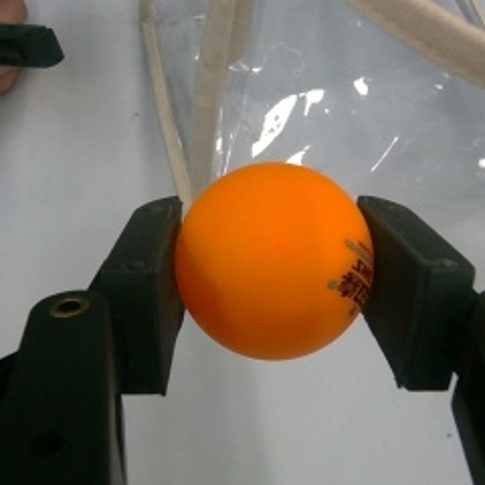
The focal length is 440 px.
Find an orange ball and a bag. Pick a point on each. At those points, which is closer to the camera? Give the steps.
Orange ball: at (271, 243), depth ≈ 8.6 cm
Bag: at (378, 91), depth ≈ 31.4 cm
Depths: 8.6 < 31.4
Answer: orange ball
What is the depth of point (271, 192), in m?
0.092
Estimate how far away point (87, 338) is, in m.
0.066
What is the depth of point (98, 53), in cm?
34.7
